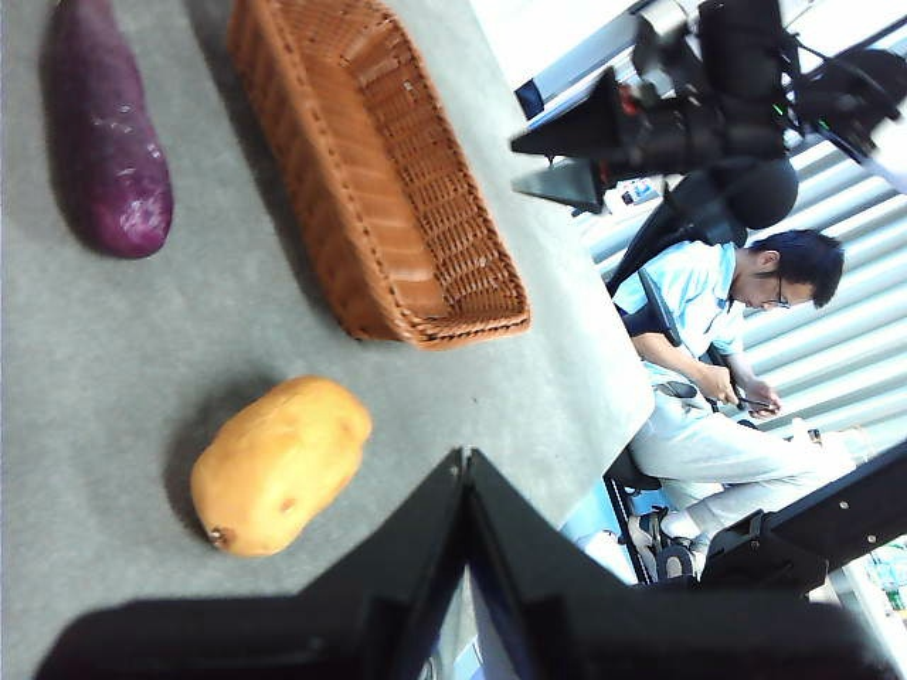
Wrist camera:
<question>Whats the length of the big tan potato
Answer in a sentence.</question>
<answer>I make the big tan potato about 8.4 centimetres.</answer>
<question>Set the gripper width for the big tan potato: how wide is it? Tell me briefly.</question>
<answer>Something like 5.4 centimetres.</answer>
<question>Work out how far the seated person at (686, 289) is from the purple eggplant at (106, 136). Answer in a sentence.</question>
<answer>They're about 170.6 centimetres apart.</answer>
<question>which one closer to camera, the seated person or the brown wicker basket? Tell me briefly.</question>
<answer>Should be the brown wicker basket.</answer>
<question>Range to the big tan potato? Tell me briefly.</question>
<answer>Roughly 25.7 centimetres.</answer>
